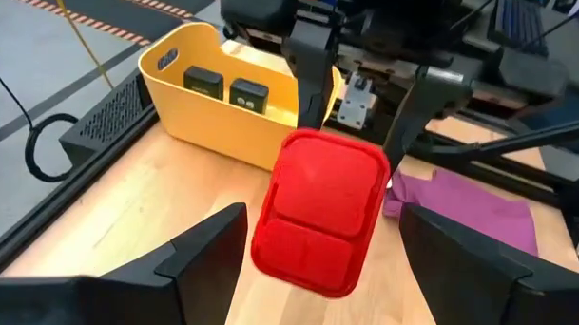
Which is at less depth: the point at 491,177 or the point at 168,12?
=> Closer: the point at 491,177
Distance of the point at 283,273 relative to the point at 364,95, in inches?
=> Looks like 22.4 inches.
distance camera the point at 346,129
Answer in inches.
=> It's roughly 22.9 inches from the lens.
From where this photo was taken, how far away is the point at 107,210, in inches?
=> That's 15.8 inches.
